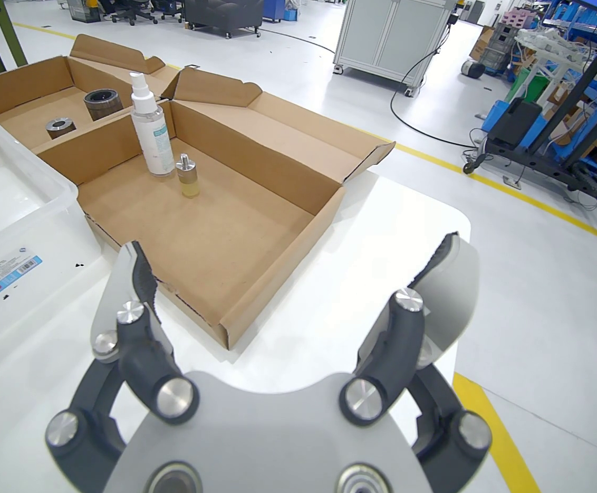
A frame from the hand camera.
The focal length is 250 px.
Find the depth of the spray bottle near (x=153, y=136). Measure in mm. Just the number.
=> 316
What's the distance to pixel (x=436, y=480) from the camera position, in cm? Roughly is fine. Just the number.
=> 6
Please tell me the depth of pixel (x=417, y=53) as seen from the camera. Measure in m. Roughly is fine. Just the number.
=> 2.08
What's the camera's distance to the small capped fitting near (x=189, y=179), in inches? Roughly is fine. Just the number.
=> 13
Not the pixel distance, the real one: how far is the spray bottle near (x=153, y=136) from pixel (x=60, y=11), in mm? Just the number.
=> 5803
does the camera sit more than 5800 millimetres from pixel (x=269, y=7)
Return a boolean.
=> False
